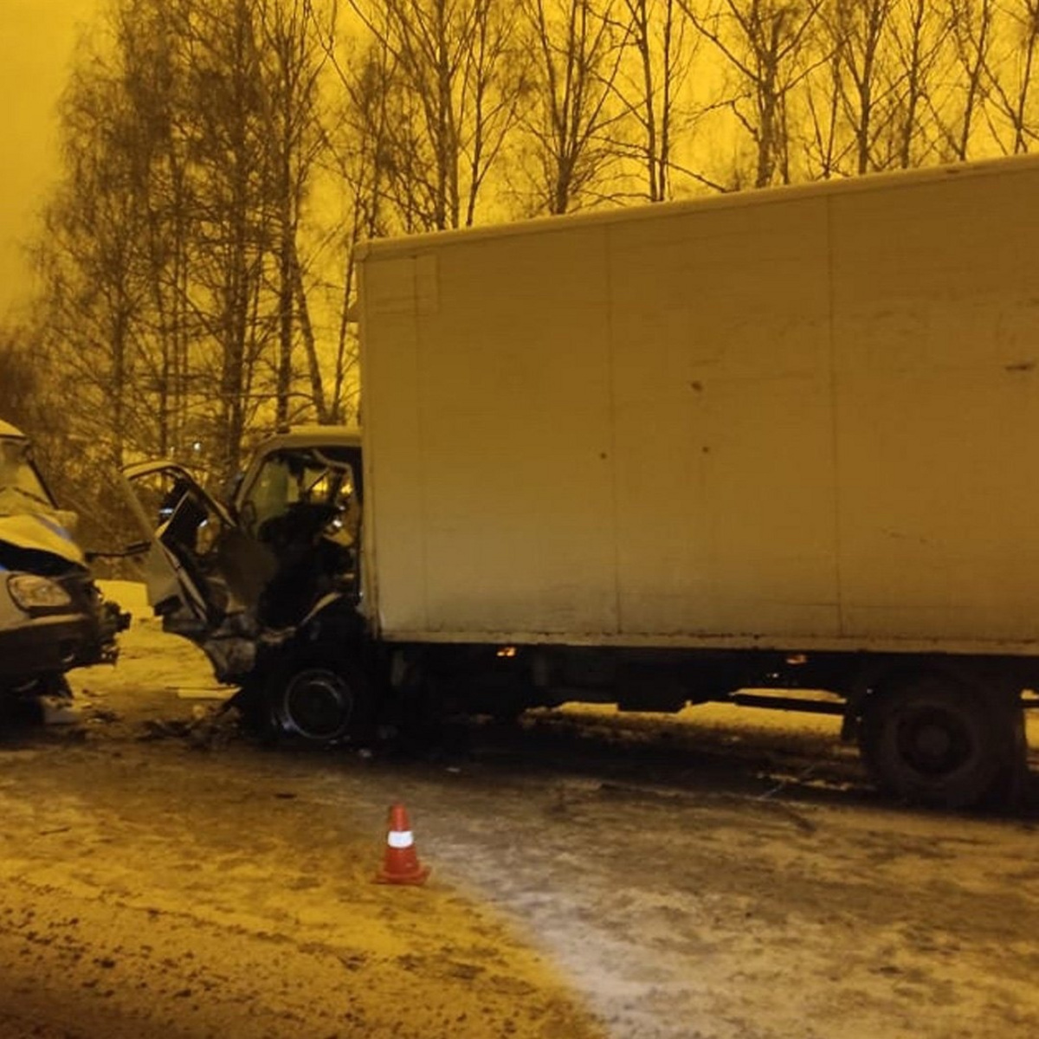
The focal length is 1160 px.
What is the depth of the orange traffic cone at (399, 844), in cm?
540.2
